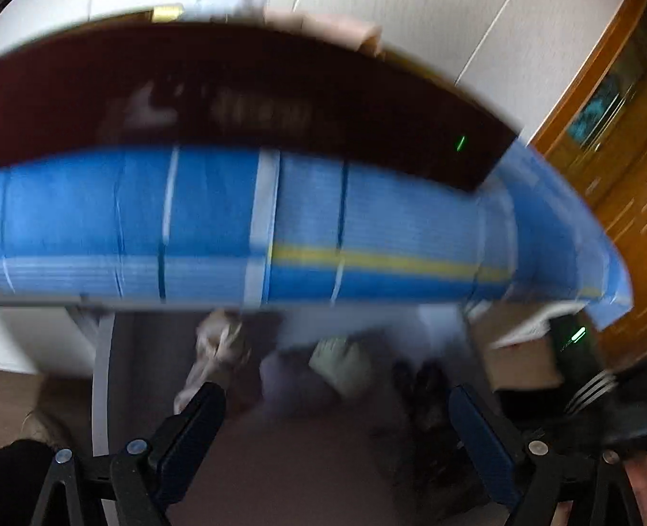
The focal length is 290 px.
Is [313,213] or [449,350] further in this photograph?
[449,350]

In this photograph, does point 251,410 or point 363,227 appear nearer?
point 363,227

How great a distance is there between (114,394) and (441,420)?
0.366 metres

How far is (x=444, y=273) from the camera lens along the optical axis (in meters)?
0.157

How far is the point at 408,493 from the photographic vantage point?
239mm

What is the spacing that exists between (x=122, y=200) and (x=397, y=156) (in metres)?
0.133

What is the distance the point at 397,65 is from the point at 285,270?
0.105 m

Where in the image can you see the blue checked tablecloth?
(243, 226)

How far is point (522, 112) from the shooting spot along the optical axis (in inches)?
23.89

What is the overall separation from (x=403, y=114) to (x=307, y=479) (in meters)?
0.309

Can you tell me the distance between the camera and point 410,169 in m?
0.148

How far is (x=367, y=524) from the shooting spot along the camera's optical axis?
20.8 centimetres

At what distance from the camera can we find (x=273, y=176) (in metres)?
0.127

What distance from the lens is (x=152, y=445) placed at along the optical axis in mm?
60

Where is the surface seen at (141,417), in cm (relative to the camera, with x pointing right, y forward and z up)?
(-17.9, 21.3, -14.2)

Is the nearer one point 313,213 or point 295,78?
point 295,78

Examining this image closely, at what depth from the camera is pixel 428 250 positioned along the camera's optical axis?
0.153 m

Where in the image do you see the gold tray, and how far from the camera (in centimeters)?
(243, 102), 10.4 centimeters

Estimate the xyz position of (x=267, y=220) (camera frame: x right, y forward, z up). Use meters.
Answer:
(-0.024, 0.125, 0.019)
